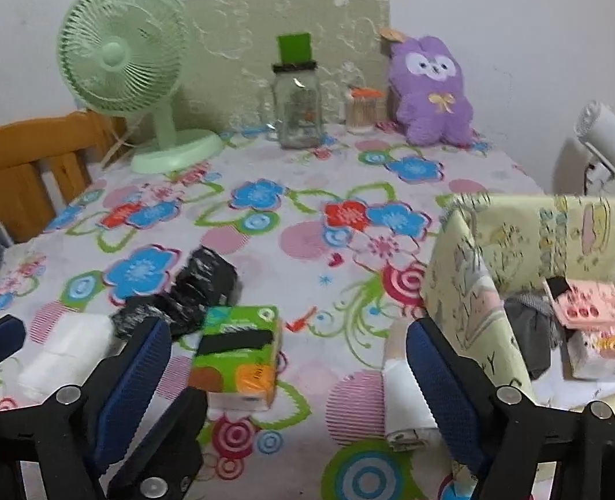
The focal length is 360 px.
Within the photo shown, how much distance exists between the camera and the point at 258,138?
2.059 feet

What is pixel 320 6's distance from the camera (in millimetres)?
537

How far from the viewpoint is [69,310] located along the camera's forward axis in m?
0.285

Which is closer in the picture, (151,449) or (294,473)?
(151,449)

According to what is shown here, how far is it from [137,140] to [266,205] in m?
0.448

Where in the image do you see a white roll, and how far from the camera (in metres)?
[401,395], 0.191 metres

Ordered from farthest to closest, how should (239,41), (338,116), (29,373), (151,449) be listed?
(338,116) → (239,41) → (29,373) → (151,449)

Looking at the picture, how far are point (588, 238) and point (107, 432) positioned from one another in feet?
0.979

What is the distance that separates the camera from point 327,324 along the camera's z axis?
0.869 feet

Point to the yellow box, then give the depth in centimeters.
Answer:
(476, 248), 16.4 centimeters

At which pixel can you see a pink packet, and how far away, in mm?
(586, 303), 186 mm

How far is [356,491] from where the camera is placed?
0.161 m

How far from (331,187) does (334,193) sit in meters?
0.017

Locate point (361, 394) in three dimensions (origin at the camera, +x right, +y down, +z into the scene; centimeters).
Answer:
(3.5, 9.3, 21.3)

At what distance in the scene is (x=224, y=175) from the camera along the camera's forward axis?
0.497m

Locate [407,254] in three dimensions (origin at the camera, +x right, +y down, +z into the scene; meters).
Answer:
(0.093, 0.005, 0.323)

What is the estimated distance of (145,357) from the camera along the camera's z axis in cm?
9.2

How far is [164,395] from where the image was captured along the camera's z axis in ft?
0.712

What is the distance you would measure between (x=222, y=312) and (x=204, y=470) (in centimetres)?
11.3

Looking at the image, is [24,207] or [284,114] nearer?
[284,114]
